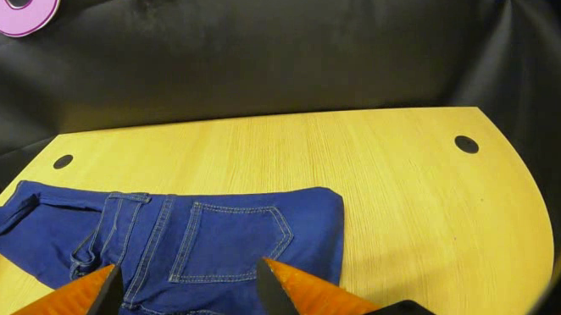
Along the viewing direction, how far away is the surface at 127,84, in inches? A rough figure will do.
20 inches
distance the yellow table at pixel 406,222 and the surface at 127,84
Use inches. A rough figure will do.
24 inches
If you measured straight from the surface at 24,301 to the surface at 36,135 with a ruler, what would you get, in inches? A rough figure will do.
23 inches
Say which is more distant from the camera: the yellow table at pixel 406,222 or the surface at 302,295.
The yellow table at pixel 406,222
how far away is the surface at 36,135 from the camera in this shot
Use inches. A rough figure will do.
21 inches
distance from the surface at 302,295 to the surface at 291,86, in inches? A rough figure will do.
19 inches
